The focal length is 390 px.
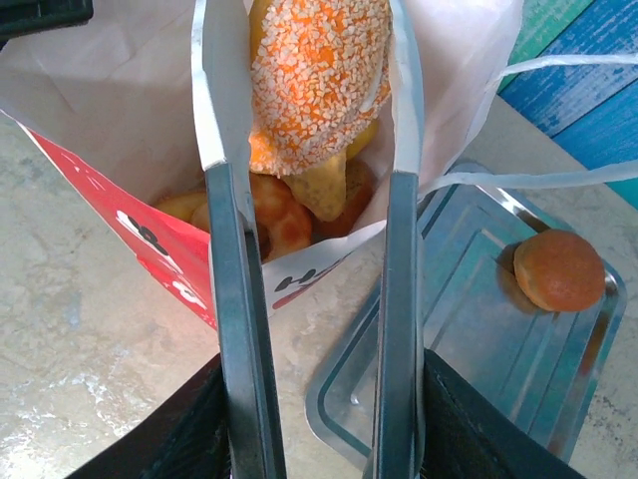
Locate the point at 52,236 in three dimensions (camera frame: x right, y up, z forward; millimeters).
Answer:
(-243, 1, 353)

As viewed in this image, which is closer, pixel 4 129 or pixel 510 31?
pixel 510 31

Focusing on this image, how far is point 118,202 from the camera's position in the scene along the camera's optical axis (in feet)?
0.471

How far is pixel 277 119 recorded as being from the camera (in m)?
0.142

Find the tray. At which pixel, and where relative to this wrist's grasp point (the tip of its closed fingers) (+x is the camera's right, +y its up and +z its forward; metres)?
(478, 334), offset (0.169, -0.071, 0.318)

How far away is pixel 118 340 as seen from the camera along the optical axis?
1.117 ft

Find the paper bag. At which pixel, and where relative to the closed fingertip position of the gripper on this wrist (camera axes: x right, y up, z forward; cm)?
(90, 110), offset (-10.4, 9.0, 7.8)

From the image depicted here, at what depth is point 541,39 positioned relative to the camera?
45.6 centimetres

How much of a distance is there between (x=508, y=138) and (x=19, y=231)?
0.552 m

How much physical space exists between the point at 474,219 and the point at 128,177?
0.367m

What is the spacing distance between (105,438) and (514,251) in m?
0.451

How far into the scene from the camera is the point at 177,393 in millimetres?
72

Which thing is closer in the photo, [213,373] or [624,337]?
[213,373]

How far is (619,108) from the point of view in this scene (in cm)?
45.7

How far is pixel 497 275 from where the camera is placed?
1.441ft

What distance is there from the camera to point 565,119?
19.87 inches

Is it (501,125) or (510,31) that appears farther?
(501,125)

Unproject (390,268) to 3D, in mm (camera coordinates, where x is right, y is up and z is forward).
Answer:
(16, -7, 86)

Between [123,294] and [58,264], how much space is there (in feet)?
0.207
